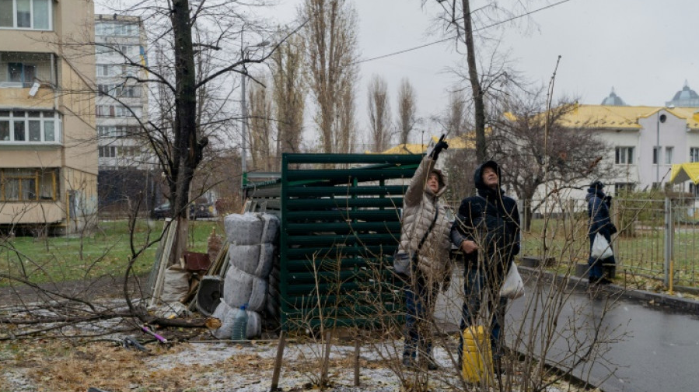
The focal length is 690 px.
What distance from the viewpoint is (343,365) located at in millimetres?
6078

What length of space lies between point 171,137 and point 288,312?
10661 millimetres

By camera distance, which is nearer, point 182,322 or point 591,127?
point 182,322

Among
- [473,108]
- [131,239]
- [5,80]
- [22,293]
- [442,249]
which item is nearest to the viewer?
[442,249]

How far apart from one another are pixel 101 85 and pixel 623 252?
34.9 ft

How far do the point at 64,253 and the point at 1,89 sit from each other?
17737 millimetres

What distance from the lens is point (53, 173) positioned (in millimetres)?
33810

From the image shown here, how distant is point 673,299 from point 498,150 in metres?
12.6

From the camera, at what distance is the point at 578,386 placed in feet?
18.2

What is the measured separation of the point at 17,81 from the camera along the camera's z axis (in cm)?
3420

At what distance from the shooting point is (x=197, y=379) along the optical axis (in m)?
5.78

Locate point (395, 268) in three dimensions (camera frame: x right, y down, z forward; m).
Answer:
(0.40, 0.63, 5.98)

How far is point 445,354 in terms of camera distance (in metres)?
6.35

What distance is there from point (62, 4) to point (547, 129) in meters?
35.8

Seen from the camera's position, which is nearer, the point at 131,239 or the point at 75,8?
the point at 131,239

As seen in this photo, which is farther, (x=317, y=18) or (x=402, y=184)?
(x=317, y=18)

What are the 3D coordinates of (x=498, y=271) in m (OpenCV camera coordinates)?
(1.20, 0.60, 5.57)

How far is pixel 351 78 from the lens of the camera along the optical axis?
36066mm

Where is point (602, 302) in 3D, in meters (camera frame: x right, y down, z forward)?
(3.83, 1.60, 10.50)

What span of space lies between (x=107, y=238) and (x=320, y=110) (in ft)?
59.1

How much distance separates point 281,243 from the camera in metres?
7.21

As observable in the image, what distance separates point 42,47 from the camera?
109 feet

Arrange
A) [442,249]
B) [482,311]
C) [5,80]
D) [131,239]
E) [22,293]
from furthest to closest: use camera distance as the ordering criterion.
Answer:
[5,80] → [22,293] → [131,239] → [442,249] → [482,311]
